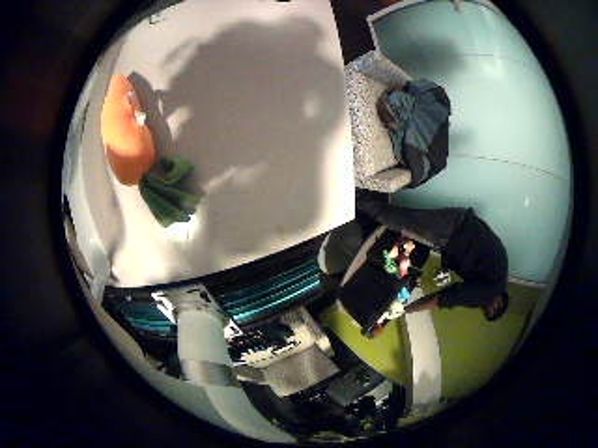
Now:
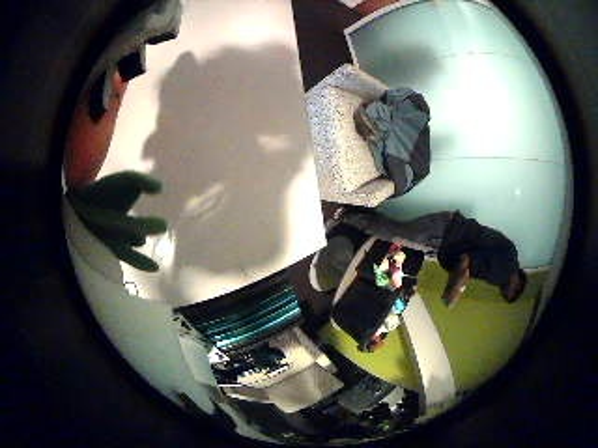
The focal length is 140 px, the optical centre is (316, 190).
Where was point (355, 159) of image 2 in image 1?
[375, 145]
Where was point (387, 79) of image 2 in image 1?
[410, 70]
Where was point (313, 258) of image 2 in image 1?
[326, 239]
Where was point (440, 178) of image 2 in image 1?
[454, 174]
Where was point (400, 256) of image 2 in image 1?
[410, 246]
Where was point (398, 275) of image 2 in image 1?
[406, 264]
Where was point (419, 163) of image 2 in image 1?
[436, 155]
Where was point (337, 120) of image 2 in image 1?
[360, 105]
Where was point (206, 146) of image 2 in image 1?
[253, 110]
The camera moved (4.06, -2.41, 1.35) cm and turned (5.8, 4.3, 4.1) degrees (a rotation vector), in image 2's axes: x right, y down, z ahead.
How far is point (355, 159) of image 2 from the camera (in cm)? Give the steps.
In image 1: (375, 145)
Lens distortion: small
With the camera's turn undone = (375, 145) rotated by (-5.8, -4.3, -4.1) degrees = (359, 158)
Disparity in x = 359 - 355 = 4 px, too small to triangulate
Estimated depth ~ 84.0 cm
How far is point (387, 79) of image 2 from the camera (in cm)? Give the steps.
In image 1: (410, 70)
Lens distortion: too large to triangulate
Estimated depth ~ 143.1 cm
